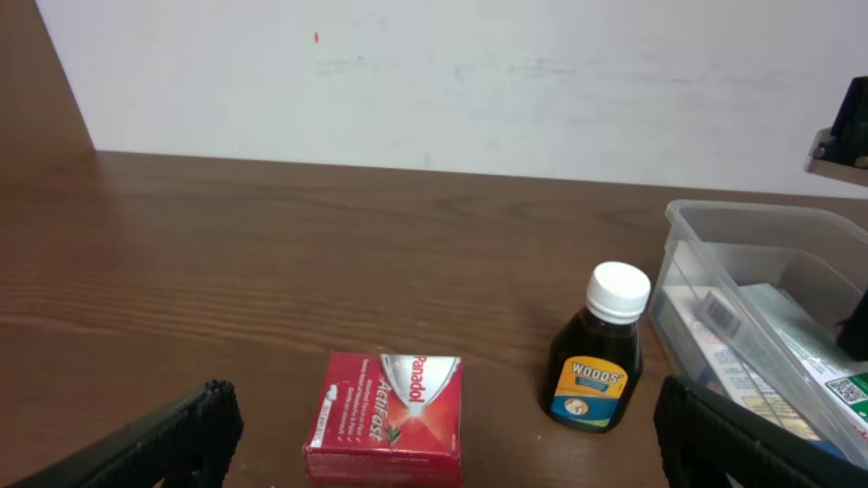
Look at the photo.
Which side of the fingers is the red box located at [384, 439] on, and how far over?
left 28 millimeters
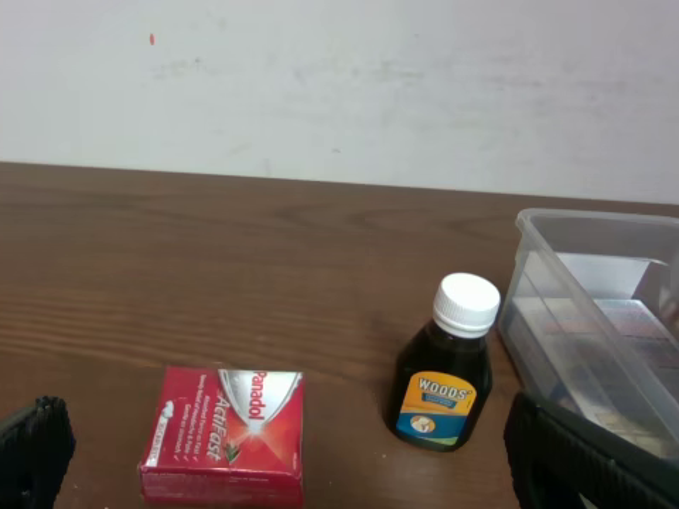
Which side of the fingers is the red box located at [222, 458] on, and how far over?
left 28 millimeters
